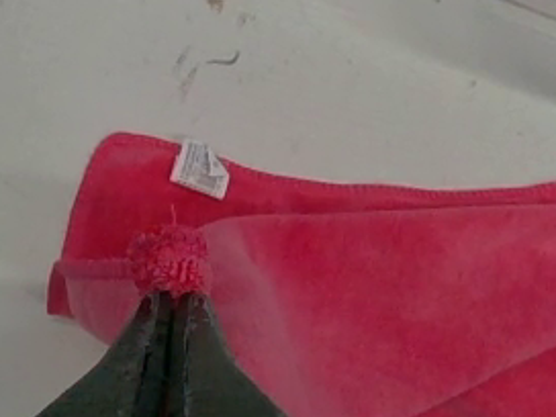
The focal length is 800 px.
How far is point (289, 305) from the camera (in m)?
0.337
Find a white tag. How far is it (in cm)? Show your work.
Pixel: (199, 168)
Endpoints: (176, 158), (228, 178)
Size in pixels = sqrt((228 - 176)**2 + (178 - 158)**2) = 56 px
Real size ~ 2.4 cm
Distance = focal length * real size / size in pixels = 800 * 2.4 / 56 = 34.3 cm
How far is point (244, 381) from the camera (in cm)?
10.1
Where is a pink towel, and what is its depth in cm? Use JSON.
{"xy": [548, 330], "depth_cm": 35.7}
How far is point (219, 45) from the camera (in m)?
0.370
